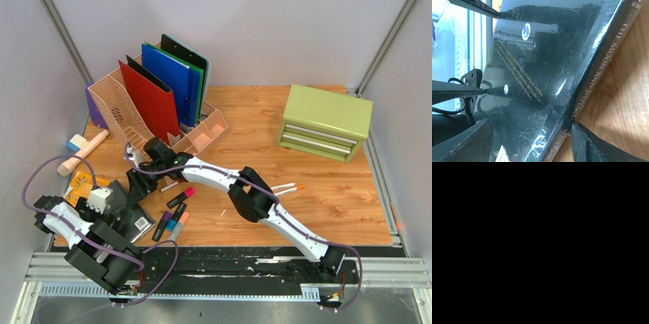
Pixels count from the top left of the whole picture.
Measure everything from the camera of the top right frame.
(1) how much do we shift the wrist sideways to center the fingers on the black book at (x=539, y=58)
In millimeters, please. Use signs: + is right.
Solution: 6
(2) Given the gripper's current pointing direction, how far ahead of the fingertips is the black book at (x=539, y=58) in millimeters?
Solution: 43
